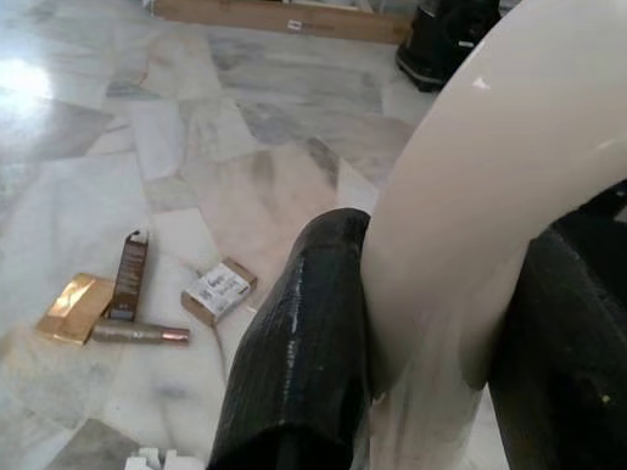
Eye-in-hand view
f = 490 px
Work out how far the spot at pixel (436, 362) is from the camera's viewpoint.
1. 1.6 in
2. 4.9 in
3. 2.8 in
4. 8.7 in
3
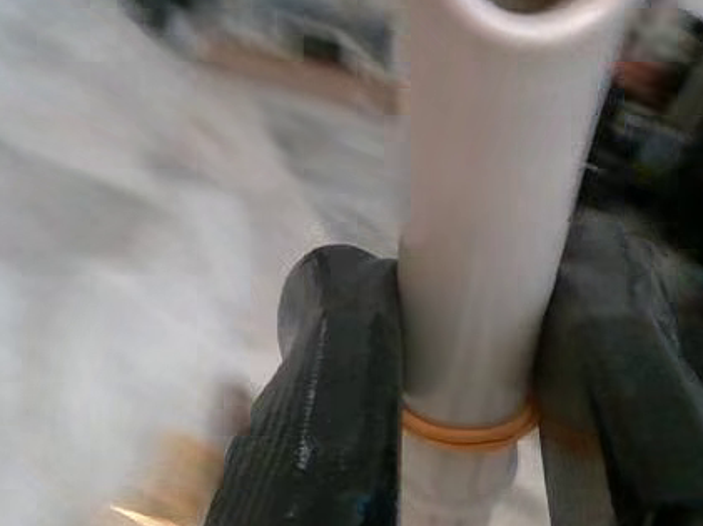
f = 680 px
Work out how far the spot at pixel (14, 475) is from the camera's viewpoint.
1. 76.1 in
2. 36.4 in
2
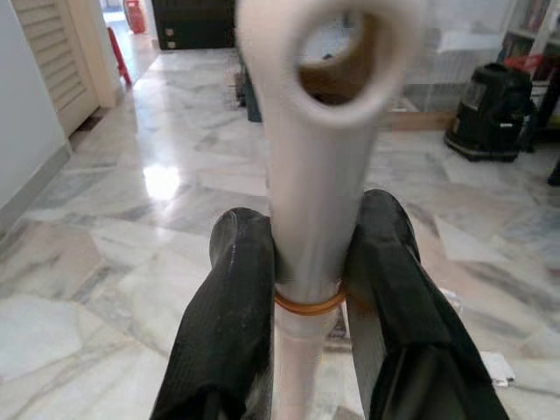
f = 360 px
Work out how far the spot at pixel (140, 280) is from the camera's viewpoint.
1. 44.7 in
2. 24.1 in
1
